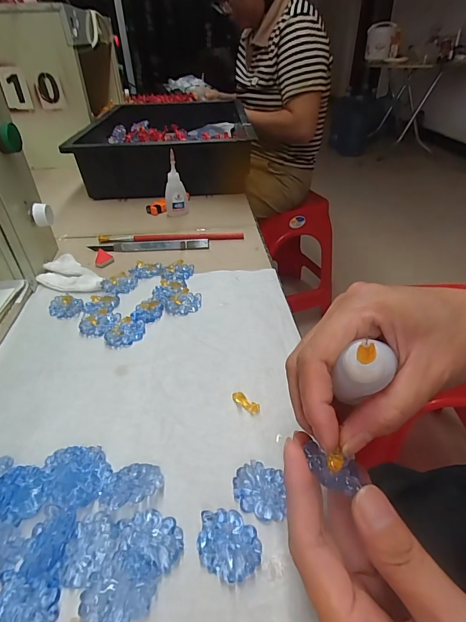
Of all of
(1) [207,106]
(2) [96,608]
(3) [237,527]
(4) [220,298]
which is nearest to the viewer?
(2) [96,608]

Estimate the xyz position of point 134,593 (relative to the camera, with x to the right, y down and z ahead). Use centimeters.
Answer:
(-4.8, 13.7, 17.3)

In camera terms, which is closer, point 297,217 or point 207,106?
point 207,106

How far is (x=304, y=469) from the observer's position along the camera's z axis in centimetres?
15.3

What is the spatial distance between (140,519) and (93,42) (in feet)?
3.157

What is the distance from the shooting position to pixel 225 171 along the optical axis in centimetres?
58.6

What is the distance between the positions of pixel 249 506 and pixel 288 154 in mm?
1040

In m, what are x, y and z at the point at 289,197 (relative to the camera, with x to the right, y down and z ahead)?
(0.177, -0.359, 1.117)

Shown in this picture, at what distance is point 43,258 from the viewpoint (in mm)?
422

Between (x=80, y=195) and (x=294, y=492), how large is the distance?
0.599m

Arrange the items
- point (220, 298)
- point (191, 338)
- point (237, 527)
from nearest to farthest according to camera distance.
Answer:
point (237, 527)
point (191, 338)
point (220, 298)

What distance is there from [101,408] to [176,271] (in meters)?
0.191

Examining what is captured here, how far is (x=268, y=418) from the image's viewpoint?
0.255 meters

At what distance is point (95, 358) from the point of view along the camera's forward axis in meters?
0.309

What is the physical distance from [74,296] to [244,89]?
35.60 inches

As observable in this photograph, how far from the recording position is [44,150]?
0.734m

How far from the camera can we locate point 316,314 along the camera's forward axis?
1.392 metres

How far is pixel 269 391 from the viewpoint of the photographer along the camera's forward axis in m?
0.272

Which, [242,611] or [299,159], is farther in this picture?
[299,159]

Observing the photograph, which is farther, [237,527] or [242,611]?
[237,527]

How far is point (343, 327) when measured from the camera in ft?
0.521

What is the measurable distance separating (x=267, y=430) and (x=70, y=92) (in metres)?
0.738

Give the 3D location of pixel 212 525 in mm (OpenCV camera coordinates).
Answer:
(-12, 121, 201)
